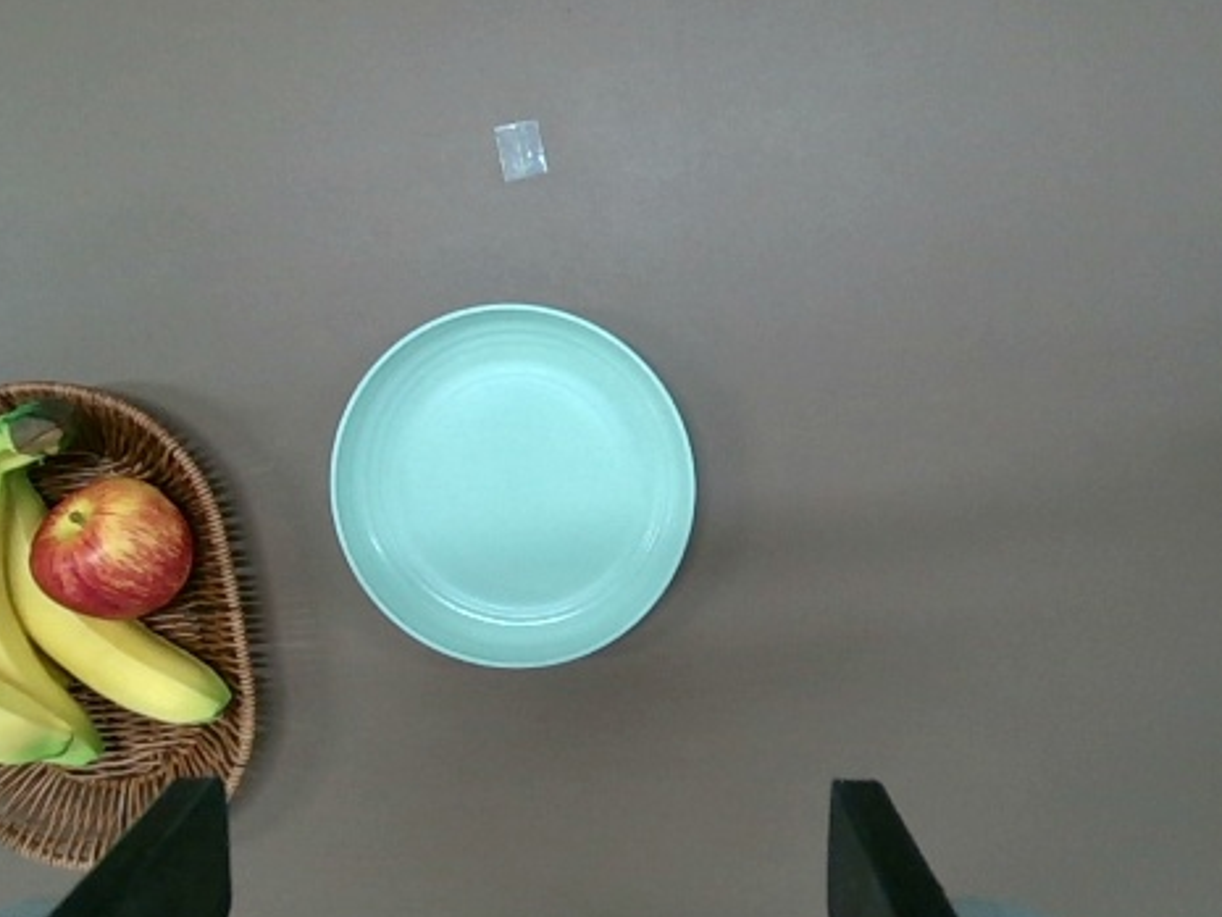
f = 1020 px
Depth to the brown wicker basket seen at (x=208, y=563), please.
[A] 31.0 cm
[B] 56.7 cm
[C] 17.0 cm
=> [B] 56.7 cm
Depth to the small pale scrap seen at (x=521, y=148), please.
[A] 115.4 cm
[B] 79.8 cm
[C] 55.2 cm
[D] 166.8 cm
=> [C] 55.2 cm
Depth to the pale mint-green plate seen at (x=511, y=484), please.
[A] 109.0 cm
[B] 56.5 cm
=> [B] 56.5 cm
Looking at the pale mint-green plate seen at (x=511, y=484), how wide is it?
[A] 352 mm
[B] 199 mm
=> [B] 199 mm
